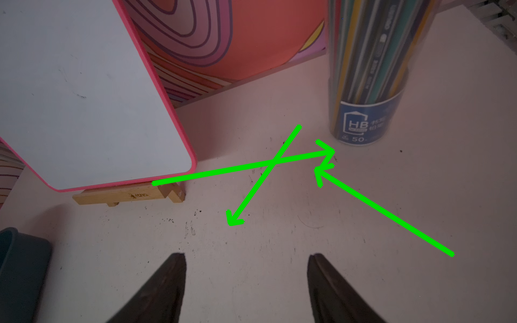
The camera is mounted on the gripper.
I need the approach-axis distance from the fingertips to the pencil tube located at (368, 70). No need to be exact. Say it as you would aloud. Ten centimetres.
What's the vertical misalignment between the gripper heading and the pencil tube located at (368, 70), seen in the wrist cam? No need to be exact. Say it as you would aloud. Eight centimetres up.
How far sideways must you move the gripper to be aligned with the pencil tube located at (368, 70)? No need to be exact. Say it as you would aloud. Nine centimetres to the right.
